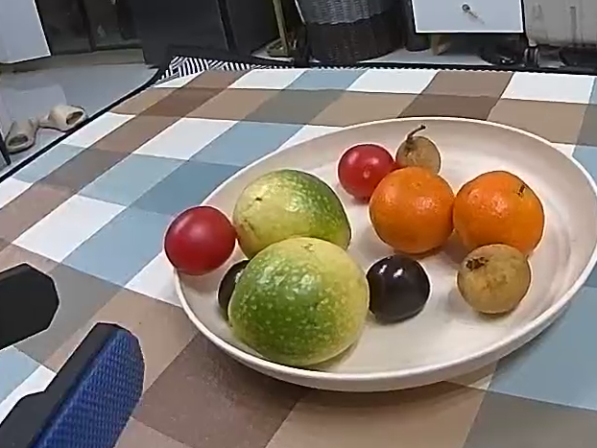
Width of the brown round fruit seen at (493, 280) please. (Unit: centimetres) It measures about 2.8cm.
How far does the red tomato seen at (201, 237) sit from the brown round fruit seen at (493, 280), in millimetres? About 123mm.
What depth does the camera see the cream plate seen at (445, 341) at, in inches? 8.8in, roughly.
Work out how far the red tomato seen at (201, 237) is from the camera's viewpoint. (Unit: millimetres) About 243mm.
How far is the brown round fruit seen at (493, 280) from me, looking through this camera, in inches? I'd say 8.7in.
